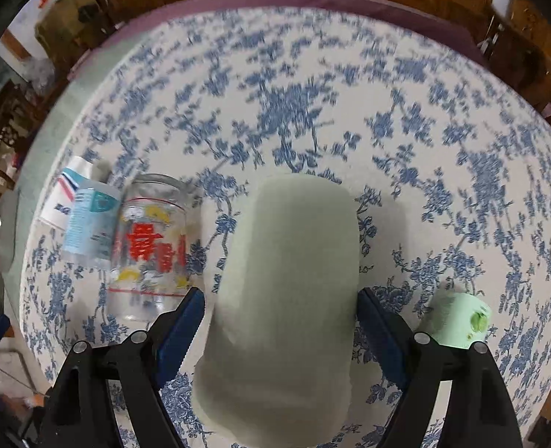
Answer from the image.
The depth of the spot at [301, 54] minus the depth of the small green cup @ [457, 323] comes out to thirteen centimetres.
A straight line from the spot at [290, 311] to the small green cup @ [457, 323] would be eleven centimetres long.
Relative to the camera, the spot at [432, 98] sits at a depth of nineteen centimetres.
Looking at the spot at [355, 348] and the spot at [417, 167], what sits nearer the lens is the spot at [355, 348].
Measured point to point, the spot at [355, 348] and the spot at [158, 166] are twenty-five centimetres apart.
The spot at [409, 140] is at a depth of eighteen centimetres.
